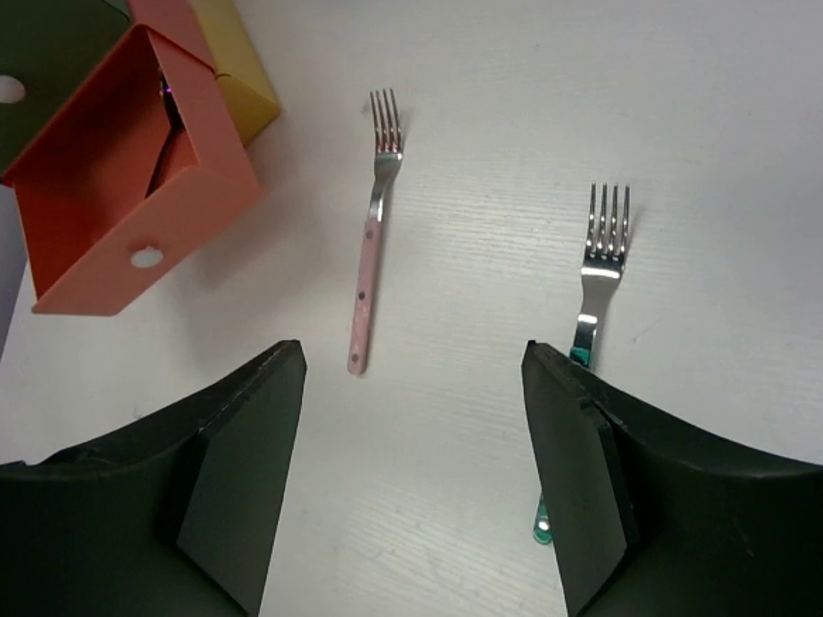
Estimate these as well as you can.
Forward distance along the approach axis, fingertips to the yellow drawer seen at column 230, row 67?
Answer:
approx. 34.6 cm
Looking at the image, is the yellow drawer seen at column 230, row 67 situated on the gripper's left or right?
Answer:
left
